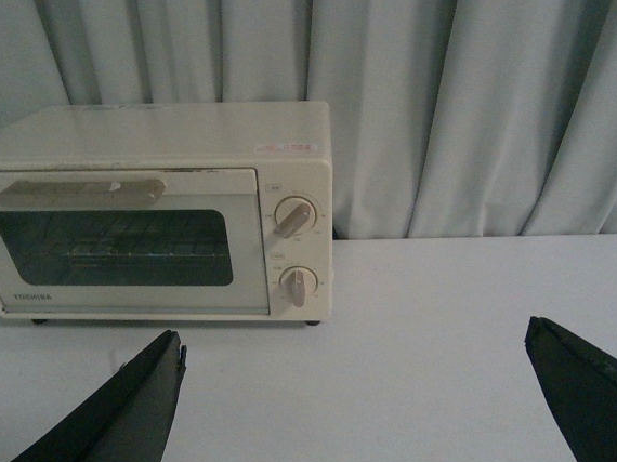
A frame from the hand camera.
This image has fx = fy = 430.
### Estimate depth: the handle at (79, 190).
~34.9 cm.

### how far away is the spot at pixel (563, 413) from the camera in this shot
~8.9 cm.

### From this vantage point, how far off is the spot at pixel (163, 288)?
~43.4 cm.

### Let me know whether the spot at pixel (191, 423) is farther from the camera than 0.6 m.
No.

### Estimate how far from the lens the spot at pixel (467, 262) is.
~58.8 cm.

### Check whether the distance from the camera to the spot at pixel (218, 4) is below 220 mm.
No.

